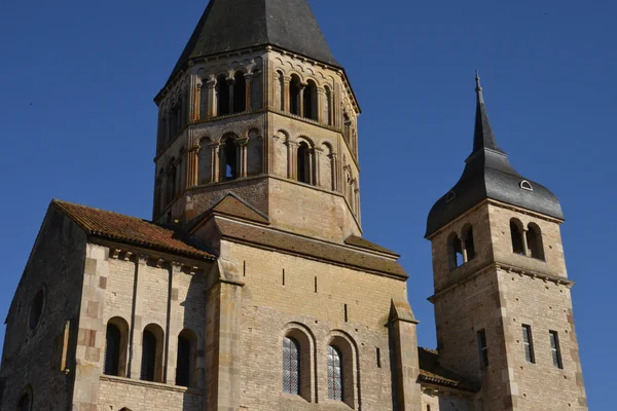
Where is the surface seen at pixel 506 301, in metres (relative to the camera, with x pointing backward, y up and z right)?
(-34.75, -3.60, 7.40)

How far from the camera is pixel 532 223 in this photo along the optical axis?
37.8 metres

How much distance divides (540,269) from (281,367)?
43.2 ft

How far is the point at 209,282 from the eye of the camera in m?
28.6

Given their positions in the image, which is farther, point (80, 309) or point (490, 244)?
point (490, 244)

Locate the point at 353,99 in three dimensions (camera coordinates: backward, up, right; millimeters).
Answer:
(-37656, 4314, 1813)

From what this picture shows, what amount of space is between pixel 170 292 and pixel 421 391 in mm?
9447

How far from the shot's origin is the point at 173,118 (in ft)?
119

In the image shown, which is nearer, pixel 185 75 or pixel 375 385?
pixel 375 385

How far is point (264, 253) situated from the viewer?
29.9 metres

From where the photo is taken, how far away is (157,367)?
88.7ft

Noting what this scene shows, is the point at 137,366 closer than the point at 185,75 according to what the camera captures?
Yes

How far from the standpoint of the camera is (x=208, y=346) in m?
27.5

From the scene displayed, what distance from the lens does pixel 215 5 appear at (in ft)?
125

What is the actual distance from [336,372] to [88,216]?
936 centimetres

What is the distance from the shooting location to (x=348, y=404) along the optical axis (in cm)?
2914

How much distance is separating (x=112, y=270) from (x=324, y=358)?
282 inches

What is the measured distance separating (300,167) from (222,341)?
9195 millimetres

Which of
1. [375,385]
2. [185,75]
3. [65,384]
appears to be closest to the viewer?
[65,384]

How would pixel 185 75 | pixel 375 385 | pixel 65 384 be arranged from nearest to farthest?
pixel 65 384, pixel 375 385, pixel 185 75

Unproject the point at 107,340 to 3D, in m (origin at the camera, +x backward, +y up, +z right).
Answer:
(-27.02, -3.93, -5.85)

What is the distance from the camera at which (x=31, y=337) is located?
29.6m

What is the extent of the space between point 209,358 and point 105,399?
3.37 m
